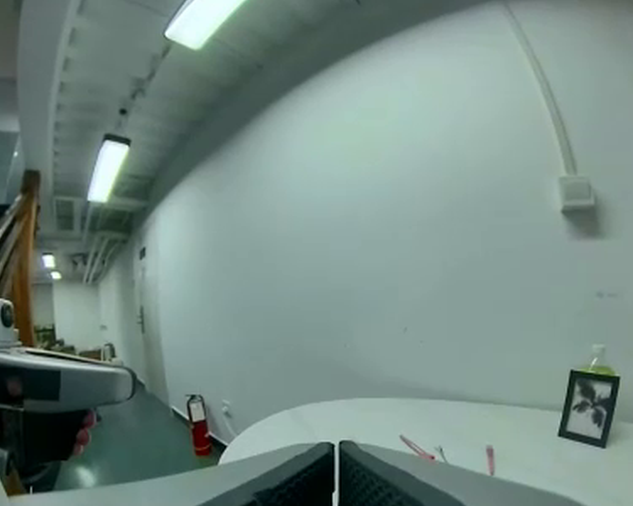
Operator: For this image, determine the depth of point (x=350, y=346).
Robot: 0.91 metres, roughly.
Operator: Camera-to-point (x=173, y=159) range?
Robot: I'd estimate 2.55 metres.
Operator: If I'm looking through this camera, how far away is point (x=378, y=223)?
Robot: The camera is 0.91 metres from point (x=378, y=223).
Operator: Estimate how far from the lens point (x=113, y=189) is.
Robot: I'd estimate 2.78 metres.
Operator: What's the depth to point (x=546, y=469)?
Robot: Close to 0.25 metres.
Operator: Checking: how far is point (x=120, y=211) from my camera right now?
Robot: It's 3.34 metres away.
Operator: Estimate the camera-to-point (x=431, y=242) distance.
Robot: Point (x=431, y=242) sits about 0.78 metres away.
